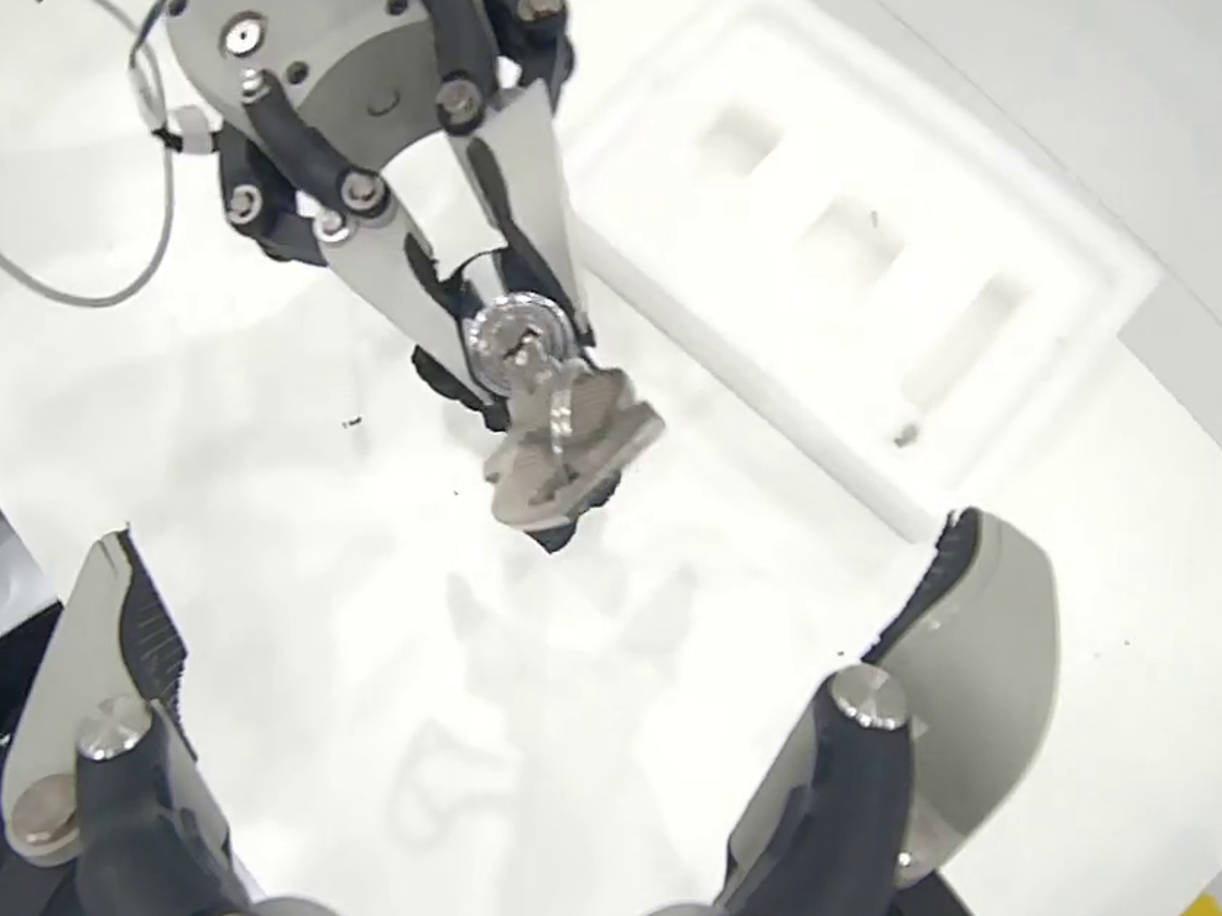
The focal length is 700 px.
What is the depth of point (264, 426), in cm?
43.5
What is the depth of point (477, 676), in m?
0.405
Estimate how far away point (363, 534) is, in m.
0.422
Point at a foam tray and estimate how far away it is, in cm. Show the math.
Position in the image: (918, 233)
Opposite edges: (632, 68), (1052, 418)
Span in pixels = sqrt((1052 - 632)^2 + (418 - 68)^2) = 547 px
Actual span: about 31.5 cm
Depth = focal length * actual span / span in pixels = 700 * 31.5 / 547 = 40.3 cm
